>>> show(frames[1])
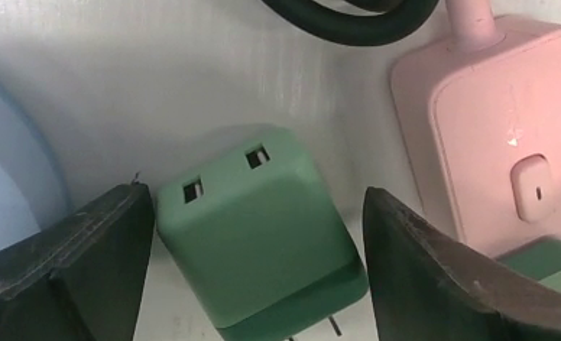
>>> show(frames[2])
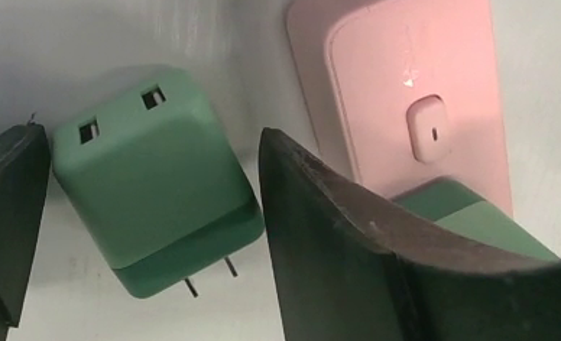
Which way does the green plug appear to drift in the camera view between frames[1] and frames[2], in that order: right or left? left
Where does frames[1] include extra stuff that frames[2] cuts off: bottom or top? top
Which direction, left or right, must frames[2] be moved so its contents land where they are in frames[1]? right
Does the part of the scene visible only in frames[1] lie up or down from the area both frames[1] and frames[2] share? up
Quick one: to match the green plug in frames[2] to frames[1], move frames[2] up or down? down
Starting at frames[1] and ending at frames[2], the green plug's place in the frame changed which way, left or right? left
